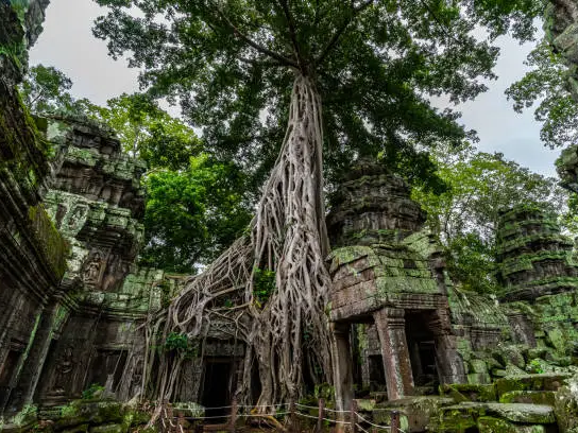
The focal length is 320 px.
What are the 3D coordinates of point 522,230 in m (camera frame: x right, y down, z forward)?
(9.91, 0.61, 13.54)

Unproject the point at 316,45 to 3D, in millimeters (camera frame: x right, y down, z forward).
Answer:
(915, -5756, 10834)

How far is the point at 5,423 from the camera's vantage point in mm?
4227

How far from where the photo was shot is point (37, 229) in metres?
3.71

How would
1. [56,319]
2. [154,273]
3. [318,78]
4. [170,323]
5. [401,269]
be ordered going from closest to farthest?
[401,269]
[56,319]
[170,323]
[154,273]
[318,78]

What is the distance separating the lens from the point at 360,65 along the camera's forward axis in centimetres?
1086

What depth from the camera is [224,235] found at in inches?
569

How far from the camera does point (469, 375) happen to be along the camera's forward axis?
4.77 metres

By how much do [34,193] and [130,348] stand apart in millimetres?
4974

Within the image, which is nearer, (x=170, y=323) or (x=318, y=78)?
(x=170, y=323)

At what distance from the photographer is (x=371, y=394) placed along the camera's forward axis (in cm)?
568

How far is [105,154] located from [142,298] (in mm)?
4298

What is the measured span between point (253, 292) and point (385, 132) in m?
8.27

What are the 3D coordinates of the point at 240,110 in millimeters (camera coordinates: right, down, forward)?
(-1801, -3958, 12148)

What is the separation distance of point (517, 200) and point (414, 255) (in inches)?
643

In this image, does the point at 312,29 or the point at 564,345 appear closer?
the point at 564,345

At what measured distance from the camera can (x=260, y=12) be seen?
9534 mm

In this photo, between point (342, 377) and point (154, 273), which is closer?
point (342, 377)

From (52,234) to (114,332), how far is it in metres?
3.49

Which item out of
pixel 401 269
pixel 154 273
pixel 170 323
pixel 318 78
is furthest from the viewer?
pixel 318 78

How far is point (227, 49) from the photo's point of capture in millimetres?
9797

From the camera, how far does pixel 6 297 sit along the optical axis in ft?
12.1

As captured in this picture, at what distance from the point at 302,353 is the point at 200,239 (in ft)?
31.4
